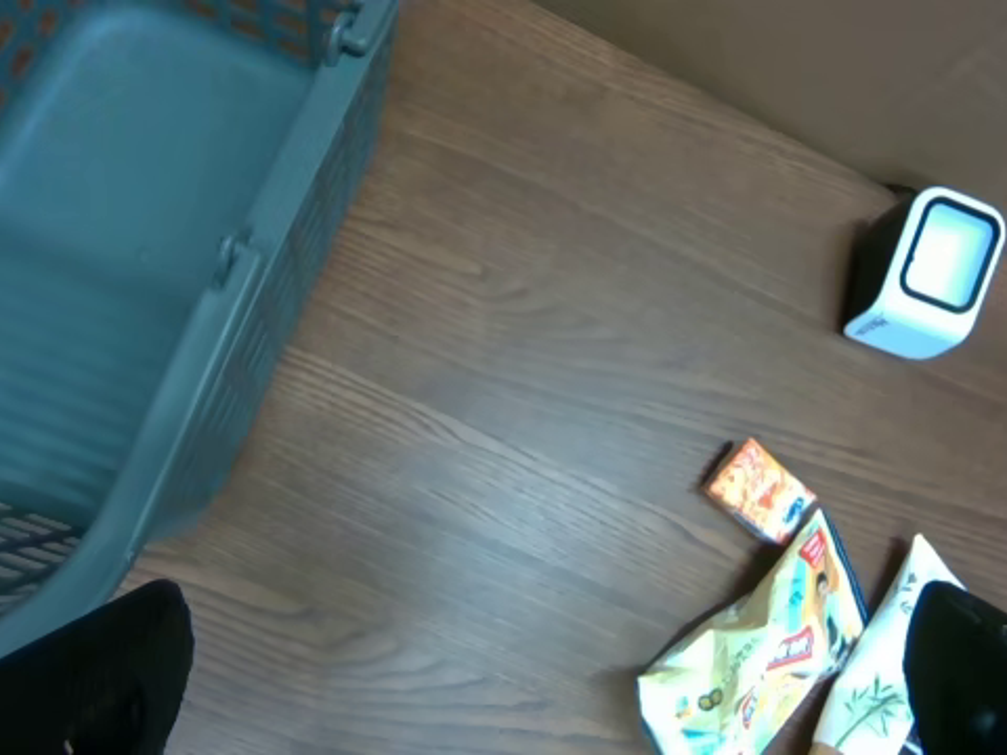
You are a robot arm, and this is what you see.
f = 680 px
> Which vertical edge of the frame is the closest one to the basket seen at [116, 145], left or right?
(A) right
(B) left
(B)
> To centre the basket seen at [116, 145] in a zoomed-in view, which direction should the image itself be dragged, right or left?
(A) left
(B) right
(B)
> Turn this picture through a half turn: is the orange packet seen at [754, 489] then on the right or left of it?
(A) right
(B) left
(B)
